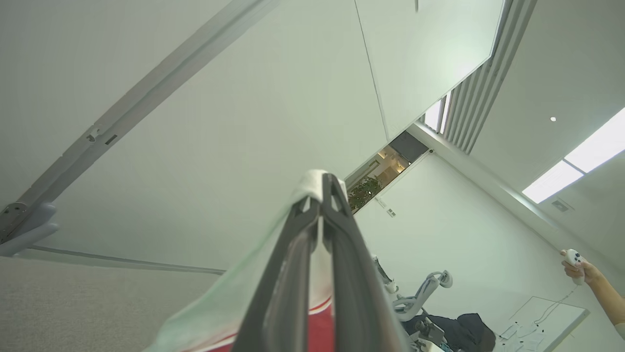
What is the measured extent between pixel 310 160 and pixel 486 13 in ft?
3.543

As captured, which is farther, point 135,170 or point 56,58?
point 135,170

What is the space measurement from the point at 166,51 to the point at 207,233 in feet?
2.485

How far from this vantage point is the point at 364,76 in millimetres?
936

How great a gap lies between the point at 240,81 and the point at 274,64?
112mm

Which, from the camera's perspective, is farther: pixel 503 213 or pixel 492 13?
pixel 503 213

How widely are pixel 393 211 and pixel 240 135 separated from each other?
11.005ft

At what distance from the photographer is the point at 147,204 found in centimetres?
76.6

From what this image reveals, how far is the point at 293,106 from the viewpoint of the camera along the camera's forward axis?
0.844 m

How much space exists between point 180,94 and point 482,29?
1.378m

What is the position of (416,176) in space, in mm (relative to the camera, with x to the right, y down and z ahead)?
(1547, 134, 3560)

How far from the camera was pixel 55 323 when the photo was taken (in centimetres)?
34.0

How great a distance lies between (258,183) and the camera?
100.5 cm

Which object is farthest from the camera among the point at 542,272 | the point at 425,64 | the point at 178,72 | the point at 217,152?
the point at 542,272

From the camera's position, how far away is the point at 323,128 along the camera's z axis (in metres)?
1.006

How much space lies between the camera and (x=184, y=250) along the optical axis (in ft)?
3.325

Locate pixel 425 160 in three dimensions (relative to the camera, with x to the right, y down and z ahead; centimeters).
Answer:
(165.7, -10.5, 349.8)

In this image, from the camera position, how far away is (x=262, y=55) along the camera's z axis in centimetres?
66.5

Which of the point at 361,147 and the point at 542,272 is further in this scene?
the point at 542,272

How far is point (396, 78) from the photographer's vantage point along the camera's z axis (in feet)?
3.424

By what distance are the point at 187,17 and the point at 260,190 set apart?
0.686 metres

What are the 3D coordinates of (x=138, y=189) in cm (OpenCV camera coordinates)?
(-53.4, 6.8, 71.7)

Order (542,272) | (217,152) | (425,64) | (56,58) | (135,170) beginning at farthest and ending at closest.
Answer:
(542,272) > (425,64) > (217,152) > (135,170) > (56,58)
